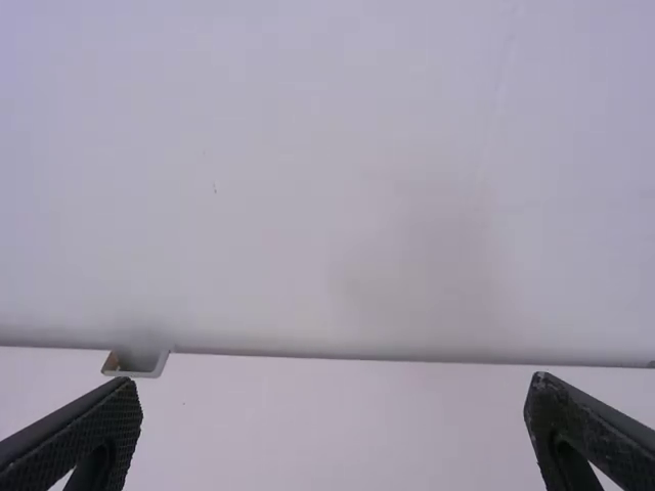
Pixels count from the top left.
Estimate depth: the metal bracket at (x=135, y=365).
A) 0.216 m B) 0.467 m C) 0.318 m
B)
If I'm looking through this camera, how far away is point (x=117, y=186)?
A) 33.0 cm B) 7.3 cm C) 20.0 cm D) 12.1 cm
A)
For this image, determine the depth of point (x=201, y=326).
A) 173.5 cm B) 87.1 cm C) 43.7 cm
C)
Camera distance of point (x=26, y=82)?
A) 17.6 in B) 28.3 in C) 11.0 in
C)
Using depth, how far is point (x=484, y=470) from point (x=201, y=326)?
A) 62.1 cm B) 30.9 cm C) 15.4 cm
B)
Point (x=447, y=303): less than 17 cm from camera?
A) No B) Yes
A)
